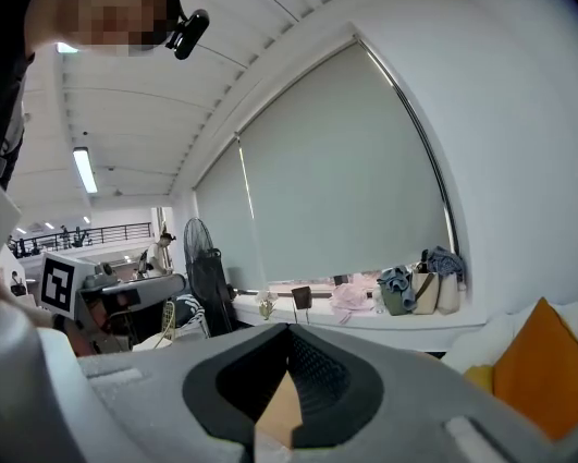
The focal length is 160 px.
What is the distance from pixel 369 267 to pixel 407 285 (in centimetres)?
38.6

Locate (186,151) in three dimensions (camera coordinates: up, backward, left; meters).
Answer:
(1.367, -2.410, 1.725)

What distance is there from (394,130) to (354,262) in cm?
101.7

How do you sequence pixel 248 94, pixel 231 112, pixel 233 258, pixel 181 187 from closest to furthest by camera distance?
1. pixel 248 94
2. pixel 231 112
3. pixel 233 258
4. pixel 181 187

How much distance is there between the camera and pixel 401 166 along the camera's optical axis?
0.947 m

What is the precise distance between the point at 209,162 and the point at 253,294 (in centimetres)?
217.9

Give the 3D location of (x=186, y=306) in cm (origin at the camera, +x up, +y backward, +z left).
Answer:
(-77.1, -145.8, 107.8)

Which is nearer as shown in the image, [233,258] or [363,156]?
[363,156]

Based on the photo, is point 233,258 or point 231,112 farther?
point 233,258

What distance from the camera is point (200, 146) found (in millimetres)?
2228

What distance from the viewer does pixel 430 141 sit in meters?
0.760

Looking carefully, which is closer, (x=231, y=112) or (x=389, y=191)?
(x=389, y=191)

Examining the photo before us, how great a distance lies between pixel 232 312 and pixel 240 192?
1674 mm

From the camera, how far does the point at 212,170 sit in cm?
248.4

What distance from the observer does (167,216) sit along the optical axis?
4.125 metres

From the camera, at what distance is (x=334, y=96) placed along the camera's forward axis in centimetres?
115.7

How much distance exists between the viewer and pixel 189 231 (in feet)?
5.072

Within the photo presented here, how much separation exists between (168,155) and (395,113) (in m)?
3.118

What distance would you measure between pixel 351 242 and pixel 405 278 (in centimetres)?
50.2

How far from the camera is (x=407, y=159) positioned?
0.913 m

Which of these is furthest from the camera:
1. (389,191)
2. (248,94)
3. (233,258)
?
(233,258)

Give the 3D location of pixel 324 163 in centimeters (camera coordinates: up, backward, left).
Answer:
(56.1, -129.8, -29.4)

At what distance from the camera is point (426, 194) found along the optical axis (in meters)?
0.866
